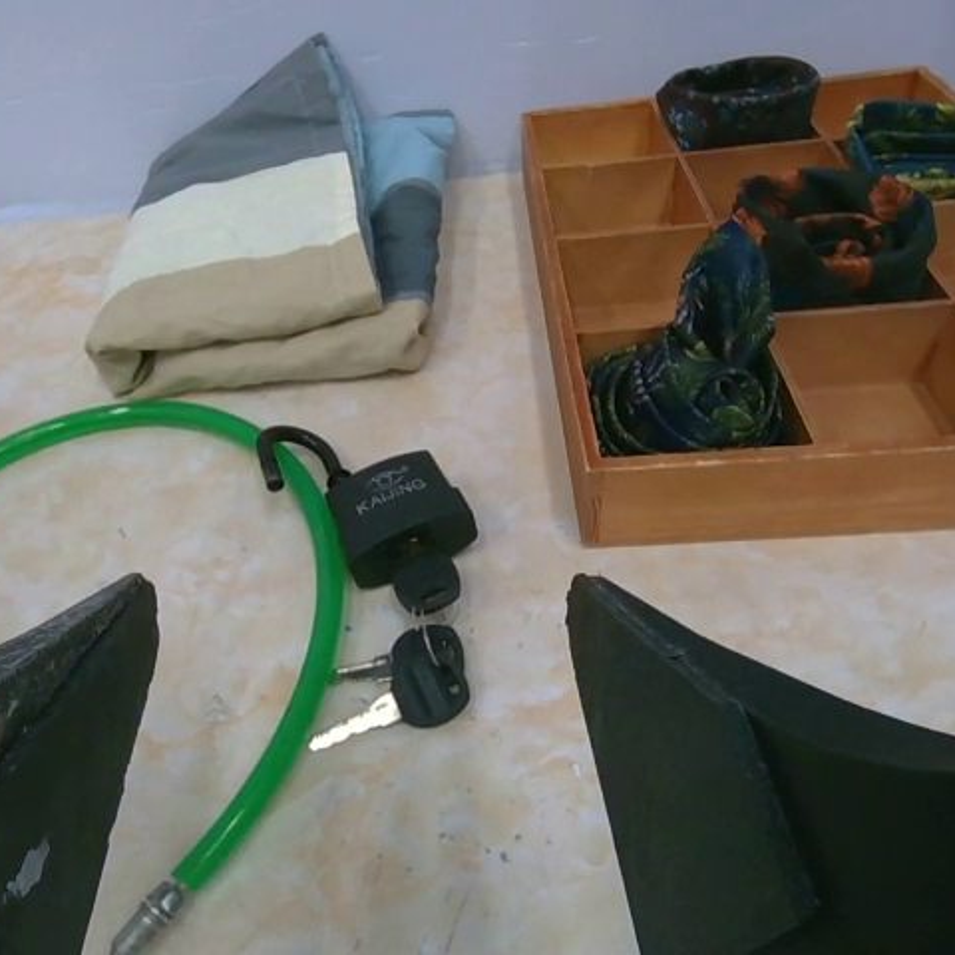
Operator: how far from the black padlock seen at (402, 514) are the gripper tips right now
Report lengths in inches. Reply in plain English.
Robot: The distance from the fingertips to the black padlock seen at (402, 514) is 7.0 in.
